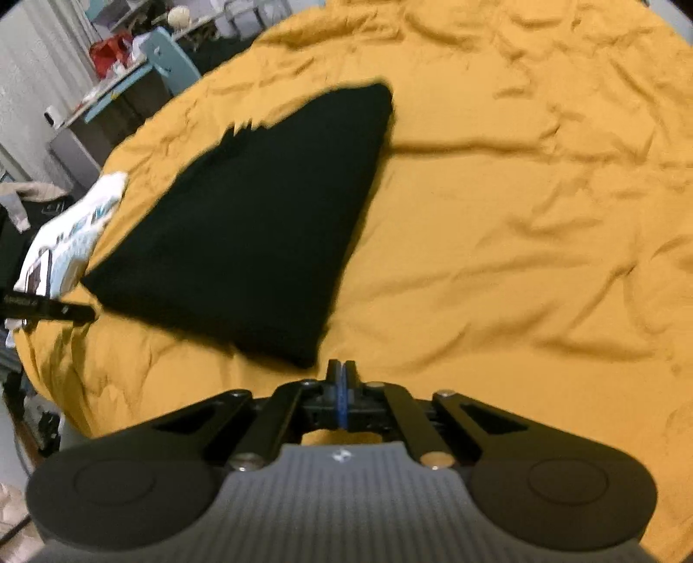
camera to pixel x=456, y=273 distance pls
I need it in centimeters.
about 20.1 centimeters

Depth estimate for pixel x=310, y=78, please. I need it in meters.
about 0.524 meters

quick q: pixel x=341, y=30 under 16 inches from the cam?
no

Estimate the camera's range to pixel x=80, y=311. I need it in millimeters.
about 253 millimeters

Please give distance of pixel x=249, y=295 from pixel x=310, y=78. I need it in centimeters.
about 51.0 centimeters

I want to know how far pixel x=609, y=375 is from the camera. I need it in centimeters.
about 13.8 centimeters

